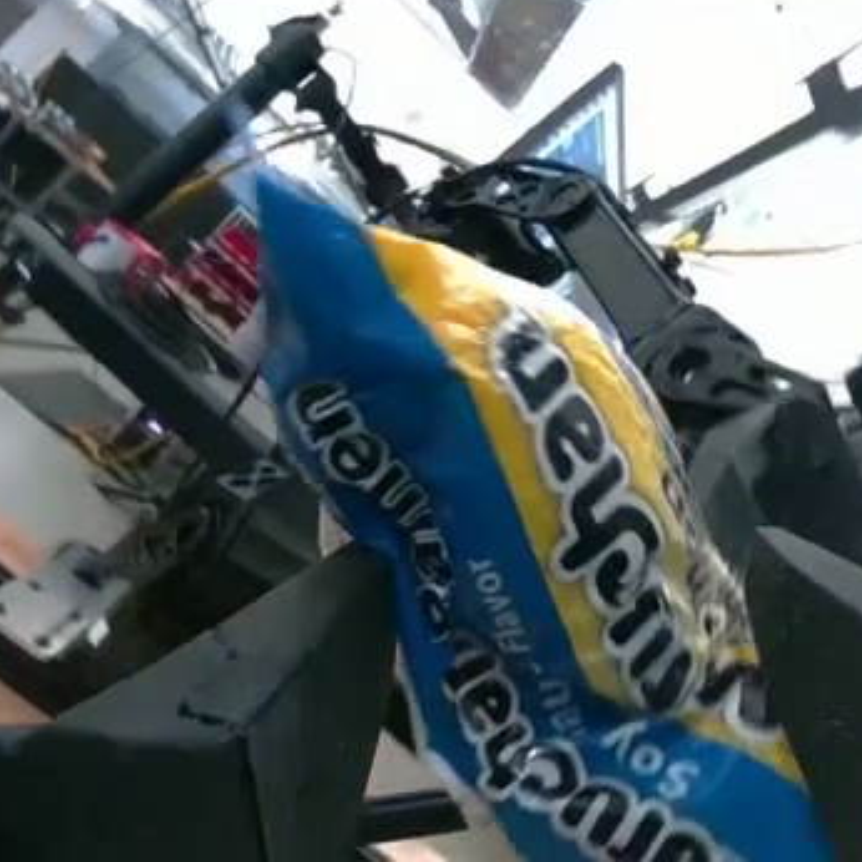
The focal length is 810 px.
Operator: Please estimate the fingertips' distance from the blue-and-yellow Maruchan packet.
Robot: 3cm.
